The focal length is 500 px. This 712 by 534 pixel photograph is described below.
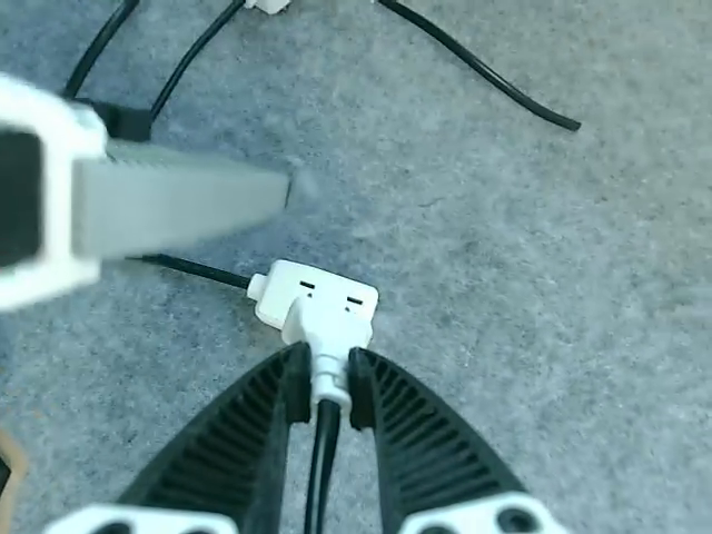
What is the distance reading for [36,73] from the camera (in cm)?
28.0

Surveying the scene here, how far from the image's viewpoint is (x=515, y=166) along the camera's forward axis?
11.30 inches

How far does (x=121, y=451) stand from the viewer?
0.23 metres

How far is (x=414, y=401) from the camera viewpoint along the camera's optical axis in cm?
10.7

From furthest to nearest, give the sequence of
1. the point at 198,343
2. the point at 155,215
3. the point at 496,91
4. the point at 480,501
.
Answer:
the point at 496,91 > the point at 198,343 > the point at 155,215 > the point at 480,501

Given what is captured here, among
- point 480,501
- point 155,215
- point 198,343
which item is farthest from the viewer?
point 198,343

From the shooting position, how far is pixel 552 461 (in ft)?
0.79

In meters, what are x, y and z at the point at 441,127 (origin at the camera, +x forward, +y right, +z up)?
(0.290, 0.051, 0.078)

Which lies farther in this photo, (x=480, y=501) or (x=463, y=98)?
(x=463, y=98)

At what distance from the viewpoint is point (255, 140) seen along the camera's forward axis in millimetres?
277

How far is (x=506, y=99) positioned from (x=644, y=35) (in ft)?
0.37

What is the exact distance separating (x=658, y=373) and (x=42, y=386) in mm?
298

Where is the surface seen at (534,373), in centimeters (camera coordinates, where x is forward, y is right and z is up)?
(25.2, 9.1, -5.5)

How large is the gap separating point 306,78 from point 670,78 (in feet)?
0.75

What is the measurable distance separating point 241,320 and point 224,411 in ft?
0.49

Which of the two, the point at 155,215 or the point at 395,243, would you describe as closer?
the point at 155,215

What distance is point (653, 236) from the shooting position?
0.28 m

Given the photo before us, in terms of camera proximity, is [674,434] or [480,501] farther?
[674,434]

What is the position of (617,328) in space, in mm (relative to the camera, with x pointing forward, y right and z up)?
(263, 138, -34)

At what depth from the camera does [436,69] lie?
0.30m

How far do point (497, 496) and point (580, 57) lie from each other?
31.1 centimetres

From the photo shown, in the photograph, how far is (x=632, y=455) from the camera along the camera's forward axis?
244 millimetres

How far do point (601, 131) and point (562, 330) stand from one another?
0.13 m
